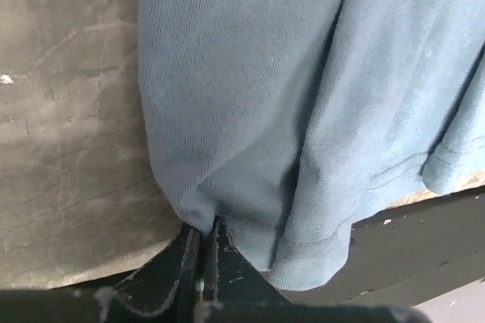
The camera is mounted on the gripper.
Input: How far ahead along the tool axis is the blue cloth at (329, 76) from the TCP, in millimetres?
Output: 25 millimetres.
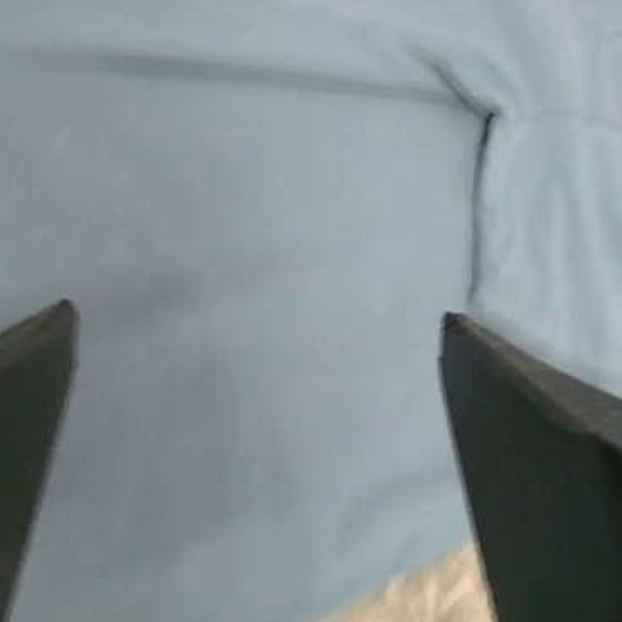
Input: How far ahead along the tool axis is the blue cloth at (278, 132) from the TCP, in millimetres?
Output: 180 millimetres.
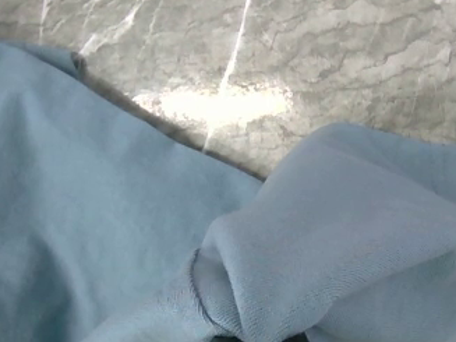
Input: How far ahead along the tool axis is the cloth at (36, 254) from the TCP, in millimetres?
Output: 102 millimetres.
